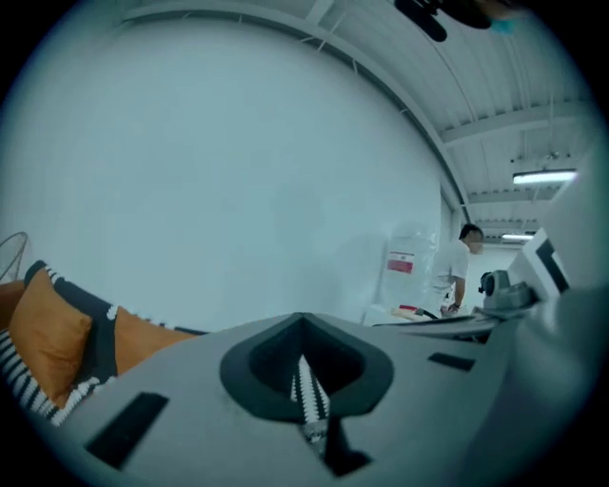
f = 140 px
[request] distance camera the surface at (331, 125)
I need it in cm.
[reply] 68.0 centimetres
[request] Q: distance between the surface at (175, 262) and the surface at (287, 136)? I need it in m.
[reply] 0.713 metres
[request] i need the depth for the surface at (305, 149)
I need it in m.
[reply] 0.619 metres
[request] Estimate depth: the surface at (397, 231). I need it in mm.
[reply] 741 millimetres
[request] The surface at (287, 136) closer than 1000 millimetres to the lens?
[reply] yes
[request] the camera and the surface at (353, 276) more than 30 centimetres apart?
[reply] yes
